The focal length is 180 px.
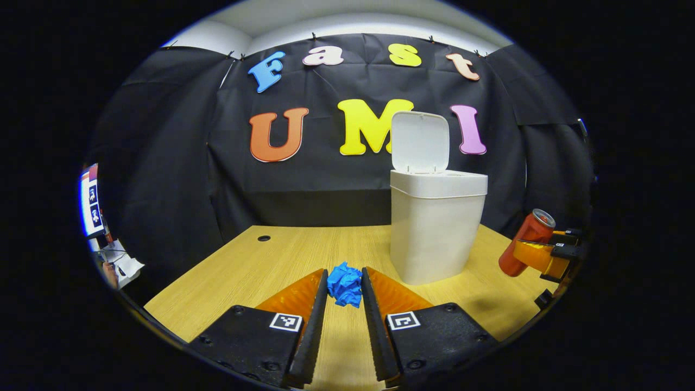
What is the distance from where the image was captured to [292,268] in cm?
42.0

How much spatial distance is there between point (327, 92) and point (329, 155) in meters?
0.343

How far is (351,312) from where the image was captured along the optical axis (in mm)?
265

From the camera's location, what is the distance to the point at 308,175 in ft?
2.314

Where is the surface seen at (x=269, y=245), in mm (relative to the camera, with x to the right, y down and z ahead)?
(-276, 183, 558)

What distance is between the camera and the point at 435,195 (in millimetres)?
273

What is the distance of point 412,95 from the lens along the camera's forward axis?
0.618m

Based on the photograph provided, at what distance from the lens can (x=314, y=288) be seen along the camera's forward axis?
11.5 cm

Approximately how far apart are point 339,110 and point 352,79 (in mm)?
205

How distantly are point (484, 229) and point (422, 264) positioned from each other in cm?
50.3

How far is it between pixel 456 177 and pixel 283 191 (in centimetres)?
65.1

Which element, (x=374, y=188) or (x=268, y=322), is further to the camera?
(x=374, y=188)

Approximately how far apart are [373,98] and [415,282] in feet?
2.547

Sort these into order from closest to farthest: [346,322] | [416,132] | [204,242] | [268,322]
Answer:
[268,322]
[346,322]
[416,132]
[204,242]

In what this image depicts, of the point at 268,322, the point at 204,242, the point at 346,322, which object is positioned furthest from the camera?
the point at 204,242

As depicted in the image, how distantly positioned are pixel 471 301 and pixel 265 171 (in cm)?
86.2

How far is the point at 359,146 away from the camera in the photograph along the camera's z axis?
2.237 ft

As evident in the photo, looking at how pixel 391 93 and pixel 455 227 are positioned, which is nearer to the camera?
pixel 455 227

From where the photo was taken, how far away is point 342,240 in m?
0.602

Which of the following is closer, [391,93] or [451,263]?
[451,263]

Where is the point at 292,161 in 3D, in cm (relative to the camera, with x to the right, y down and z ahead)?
(-22.6, -18.8, 69.5)

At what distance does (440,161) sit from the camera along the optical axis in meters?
0.439

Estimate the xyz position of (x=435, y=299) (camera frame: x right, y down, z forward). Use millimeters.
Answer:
(182, 231, 266)
